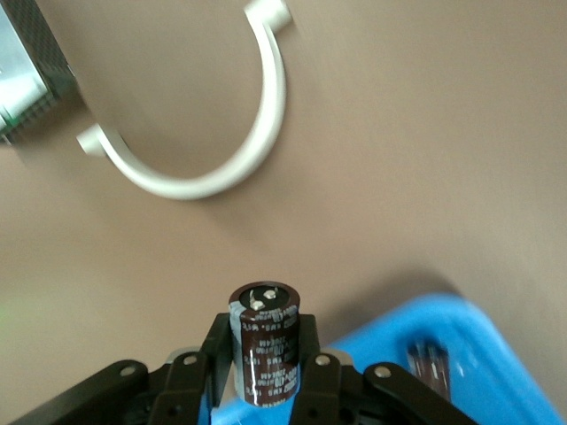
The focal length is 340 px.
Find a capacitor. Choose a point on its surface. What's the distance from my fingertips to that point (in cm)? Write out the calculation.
Where the fingertips would meet: at (264, 346), depth ≈ 16.4 cm
Capacitor: at (266, 354), depth ≈ 13.7 cm
Ahead = object depth − fingertip depth = 13.7 − 16.4 = -2.7 cm
Right of the fingertips ≈ 0.2 cm
Down from the fingertips ≈ -0.7 cm
Total distance = √(ahead² + right² + down²) = √((-2.7)² + 0.2² + (-0.7)²) = 2.8 cm
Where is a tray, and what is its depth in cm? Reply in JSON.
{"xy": [496, 354], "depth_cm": 23.0}
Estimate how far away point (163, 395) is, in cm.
9.3
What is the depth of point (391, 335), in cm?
27.1
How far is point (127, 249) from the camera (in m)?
0.322
